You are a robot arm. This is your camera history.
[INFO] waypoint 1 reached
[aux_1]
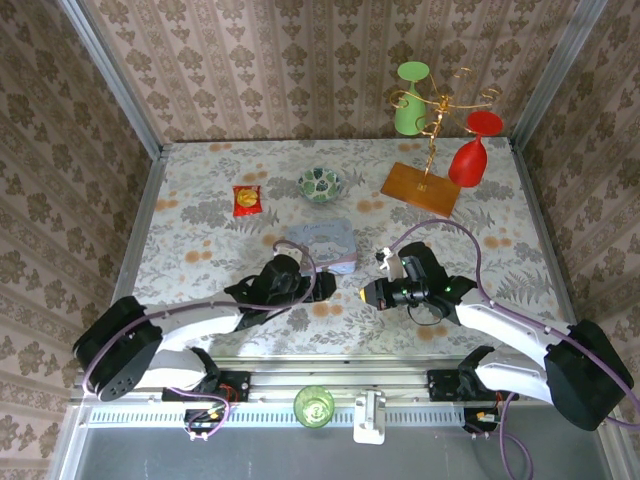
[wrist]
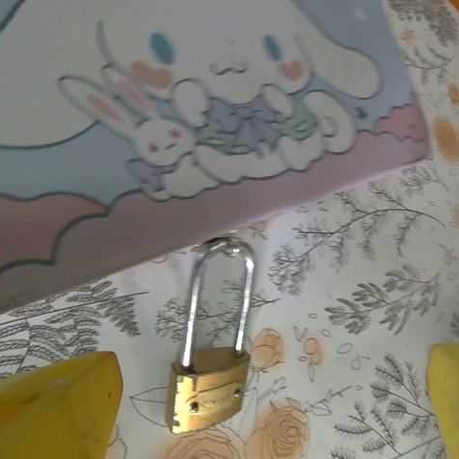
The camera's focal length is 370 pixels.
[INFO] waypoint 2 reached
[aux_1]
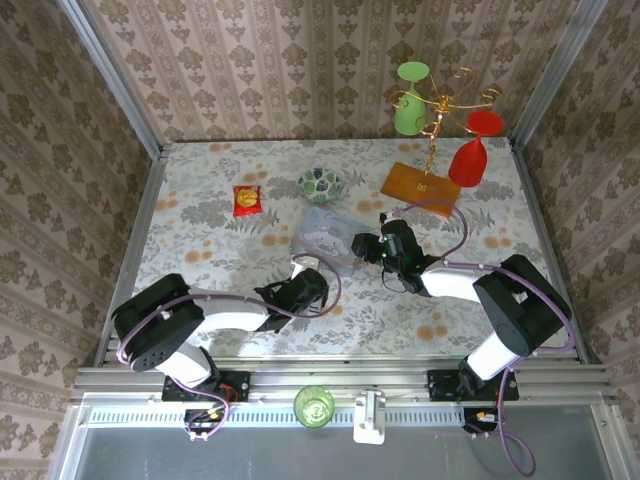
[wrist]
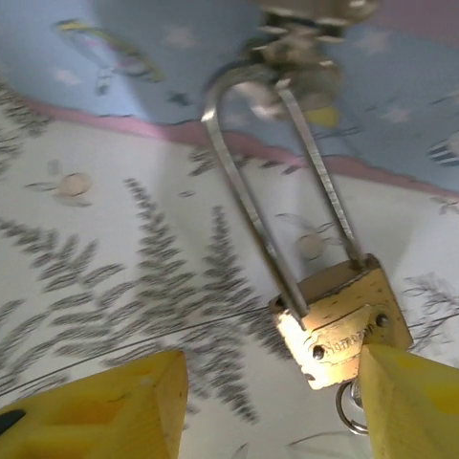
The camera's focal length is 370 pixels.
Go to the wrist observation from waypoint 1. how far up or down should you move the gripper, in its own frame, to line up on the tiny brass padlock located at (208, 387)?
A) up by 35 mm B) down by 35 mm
B)
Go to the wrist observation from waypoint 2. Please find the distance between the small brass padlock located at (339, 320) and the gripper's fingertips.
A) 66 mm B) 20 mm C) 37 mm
B)
